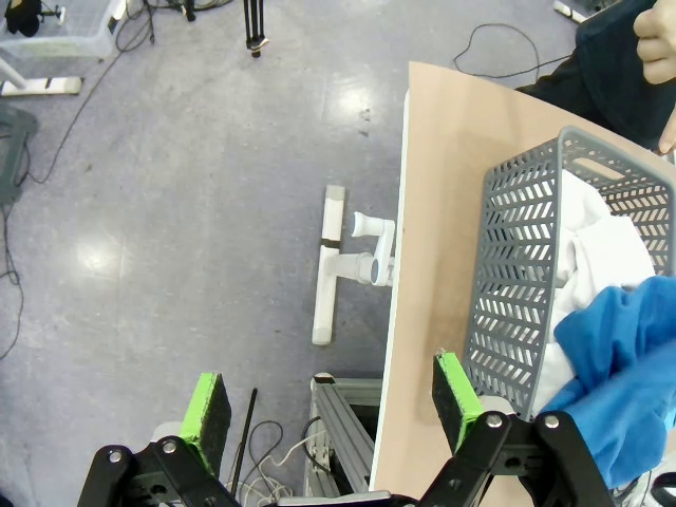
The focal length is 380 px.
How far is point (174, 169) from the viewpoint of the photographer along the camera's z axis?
1.140 meters

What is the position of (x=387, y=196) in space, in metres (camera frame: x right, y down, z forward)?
(0.163, -0.203, 1.286)

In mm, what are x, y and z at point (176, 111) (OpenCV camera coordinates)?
(-542, -484, 1134)

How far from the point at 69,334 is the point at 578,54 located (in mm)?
1672

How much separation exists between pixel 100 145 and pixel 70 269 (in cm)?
43.3

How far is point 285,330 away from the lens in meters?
1.221

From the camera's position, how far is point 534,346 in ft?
0.887

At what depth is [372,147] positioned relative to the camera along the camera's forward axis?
4.177ft

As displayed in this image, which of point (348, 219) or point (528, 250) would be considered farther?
point (348, 219)

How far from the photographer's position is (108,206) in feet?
3.585

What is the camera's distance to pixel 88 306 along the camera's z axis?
1.081 m

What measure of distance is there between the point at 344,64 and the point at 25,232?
1293 millimetres

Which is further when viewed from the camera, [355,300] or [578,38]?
[355,300]

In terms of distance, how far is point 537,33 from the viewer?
4.757ft

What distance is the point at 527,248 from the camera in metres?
0.301

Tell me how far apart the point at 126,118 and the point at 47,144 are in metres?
0.328

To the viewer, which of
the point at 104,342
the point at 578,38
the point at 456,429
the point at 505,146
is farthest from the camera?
the point at 104,342

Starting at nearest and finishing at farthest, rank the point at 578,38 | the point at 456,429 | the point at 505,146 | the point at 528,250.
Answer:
the point at 456,429 < the point at 528,250 < the point at 505,146 < the point at 578,38

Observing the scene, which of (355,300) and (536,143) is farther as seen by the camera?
(355,300)

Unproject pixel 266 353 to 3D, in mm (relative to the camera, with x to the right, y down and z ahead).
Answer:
(-238, 316, 1209)

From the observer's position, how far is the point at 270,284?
121.0 cm

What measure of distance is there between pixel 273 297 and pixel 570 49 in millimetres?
1865

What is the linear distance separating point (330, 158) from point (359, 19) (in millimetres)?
586
